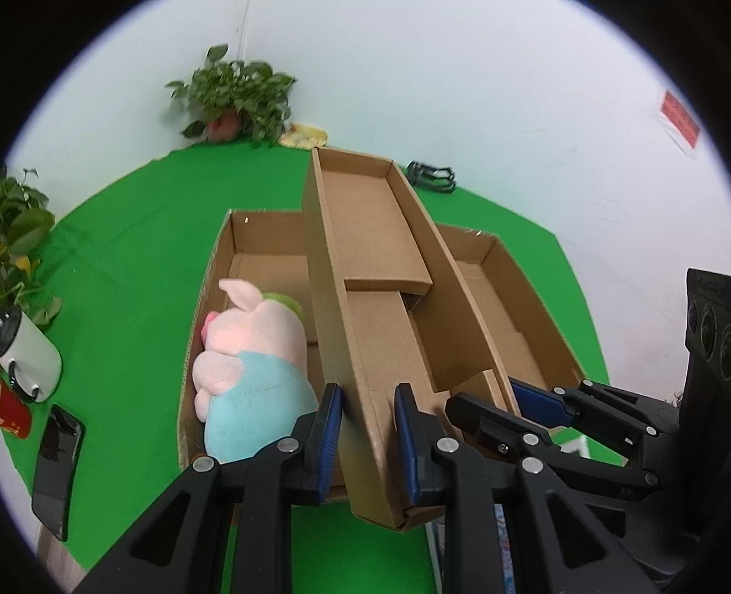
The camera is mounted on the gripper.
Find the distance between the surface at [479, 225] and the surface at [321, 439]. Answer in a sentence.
The straight-line distance between the surface at [479, 225] and the surface at [321, 439] is 75.6 cm.
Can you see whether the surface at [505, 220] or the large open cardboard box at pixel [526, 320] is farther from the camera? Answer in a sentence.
Seen from the camera, of the surface at [505, 220] and the large open cardboard box at pixel [526, 320] the further one is the surface at [505, 220].
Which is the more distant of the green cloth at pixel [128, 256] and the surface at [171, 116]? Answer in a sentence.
Of the green cloth at pixel [128, 256] and the surface at [171, 116], the more distant from the viewpoint is the surface at [171, 116].
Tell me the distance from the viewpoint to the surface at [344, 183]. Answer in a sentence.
Relative to the camera, the surface at [344, 183] sits at a depth of 24.8 cm.
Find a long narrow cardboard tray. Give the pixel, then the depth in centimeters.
[379, 274], 18.8 cm
